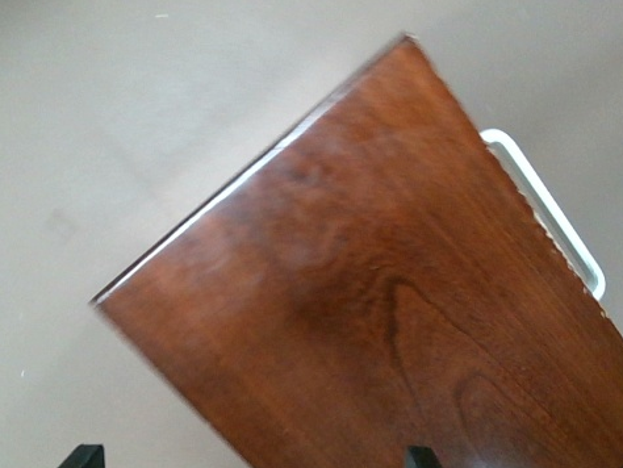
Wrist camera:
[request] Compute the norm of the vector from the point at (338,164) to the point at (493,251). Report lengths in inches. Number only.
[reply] 4.6
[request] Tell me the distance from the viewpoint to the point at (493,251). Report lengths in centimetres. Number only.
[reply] 33.6
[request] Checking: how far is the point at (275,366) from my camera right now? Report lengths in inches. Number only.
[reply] 13.0
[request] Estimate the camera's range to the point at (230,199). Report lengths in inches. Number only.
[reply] 12.3
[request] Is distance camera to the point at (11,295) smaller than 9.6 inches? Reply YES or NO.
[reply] NO
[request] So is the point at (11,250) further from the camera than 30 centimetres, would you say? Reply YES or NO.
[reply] YES
